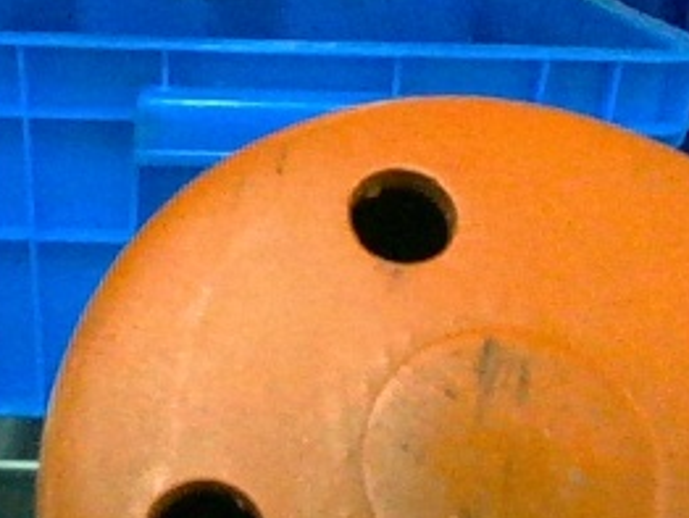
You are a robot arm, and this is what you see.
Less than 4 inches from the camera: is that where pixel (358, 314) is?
yes
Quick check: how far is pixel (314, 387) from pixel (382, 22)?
Somewhere around 29.1 inches.
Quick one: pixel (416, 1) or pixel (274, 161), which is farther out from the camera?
Pixel (416, 1) sits farther back.
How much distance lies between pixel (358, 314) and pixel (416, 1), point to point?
Estimated: 29.0 inches.
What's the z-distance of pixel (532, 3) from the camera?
It's roughly 25.0 inches from the lens.
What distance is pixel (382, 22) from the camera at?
Roughly 31.1 inches.
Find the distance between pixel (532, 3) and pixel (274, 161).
22.7 inches
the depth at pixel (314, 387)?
About 3.0 inches from the camera.
